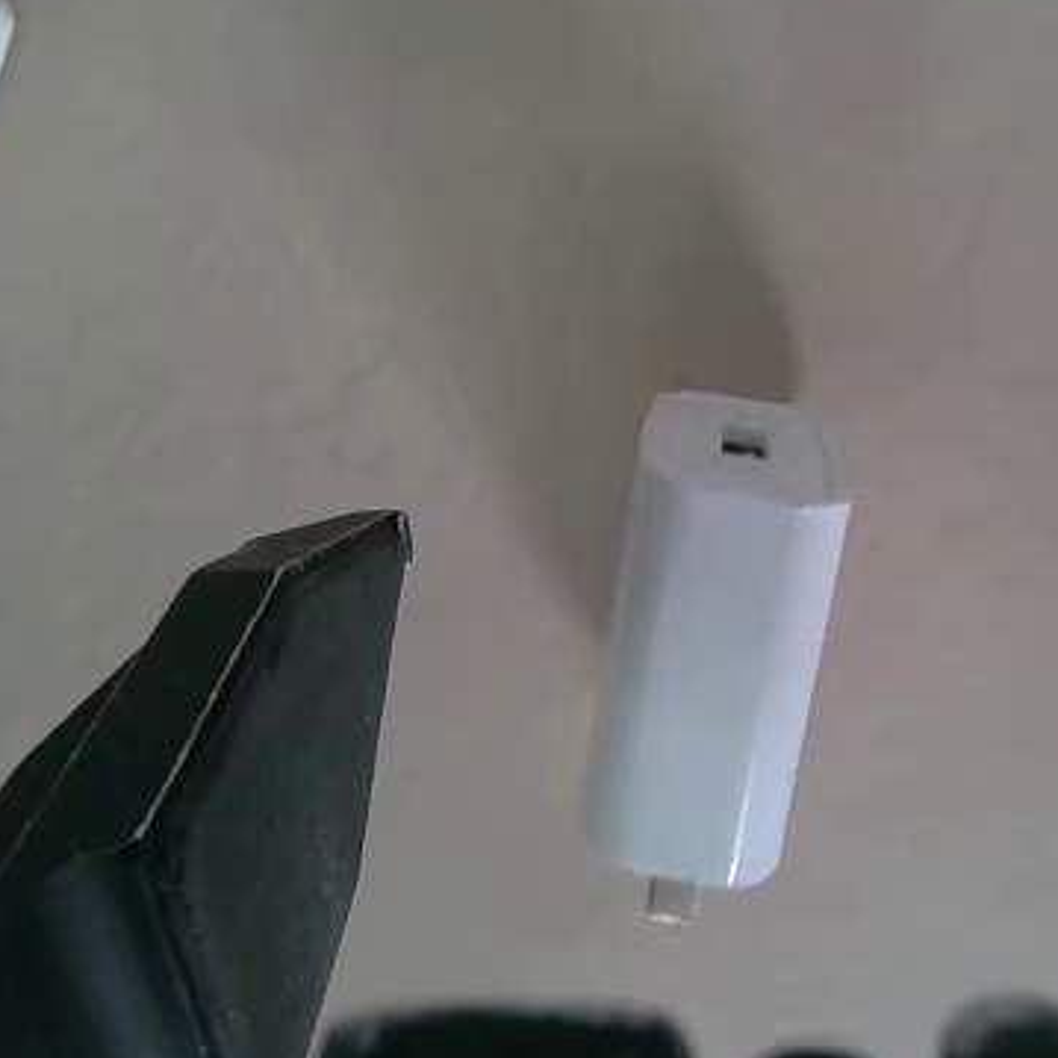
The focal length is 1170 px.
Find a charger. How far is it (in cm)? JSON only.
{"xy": [717, 632], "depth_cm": 12.3}
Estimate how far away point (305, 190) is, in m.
0.15
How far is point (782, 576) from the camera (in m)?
0.12
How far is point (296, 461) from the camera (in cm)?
15.9
